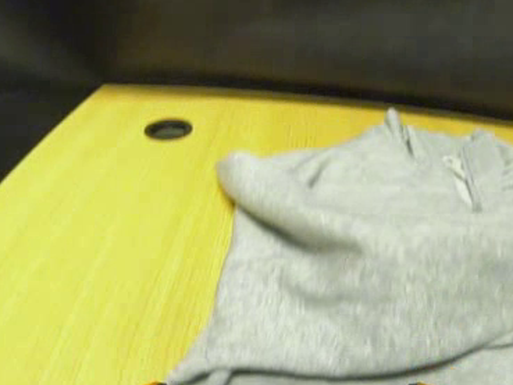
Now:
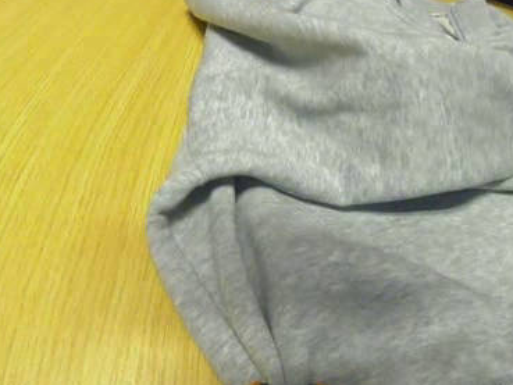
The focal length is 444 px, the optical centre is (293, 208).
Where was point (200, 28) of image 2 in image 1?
[230, 204]
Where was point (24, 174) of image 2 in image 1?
[81, 353]
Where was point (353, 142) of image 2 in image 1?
[350, 327]
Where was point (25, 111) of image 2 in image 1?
[76, 291]
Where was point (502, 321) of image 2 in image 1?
out of view
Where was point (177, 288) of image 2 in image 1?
out of view
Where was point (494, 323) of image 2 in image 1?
out of view
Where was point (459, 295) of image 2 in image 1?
out of view
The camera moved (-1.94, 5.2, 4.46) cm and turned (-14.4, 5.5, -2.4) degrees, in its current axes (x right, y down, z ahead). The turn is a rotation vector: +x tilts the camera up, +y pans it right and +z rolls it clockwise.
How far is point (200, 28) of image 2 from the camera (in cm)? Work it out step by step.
Match in image 1: (230, 204)
Lens distortion: too large to triangulate
Depth by eye ~ 30.0 cm
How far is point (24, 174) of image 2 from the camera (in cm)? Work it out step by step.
Match in image 1: (81, 353)
Lens distortion: too large to triangulate
Depth by eye ~ 18.8 cm
